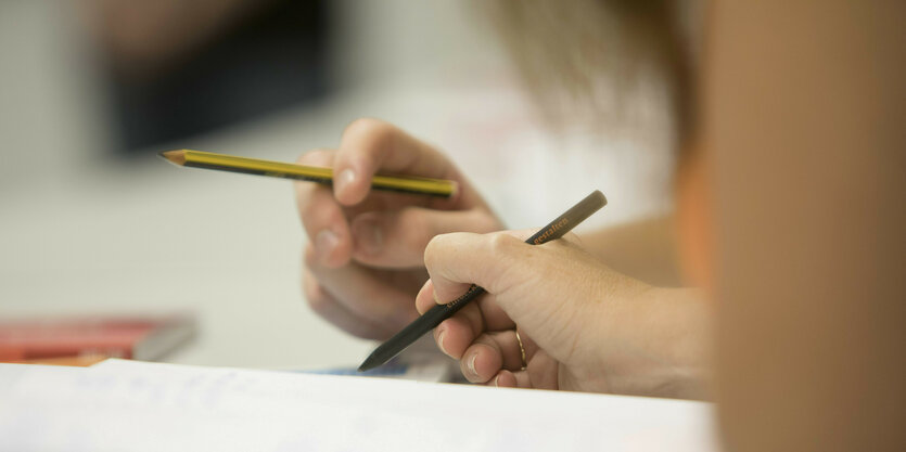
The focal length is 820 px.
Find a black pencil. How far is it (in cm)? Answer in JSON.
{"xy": [474, 289], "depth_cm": 37.1}
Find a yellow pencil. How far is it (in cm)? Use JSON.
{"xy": [306, 171], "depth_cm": 45.3}
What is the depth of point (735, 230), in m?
0.252
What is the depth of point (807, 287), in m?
0.248
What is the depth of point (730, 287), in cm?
25.5
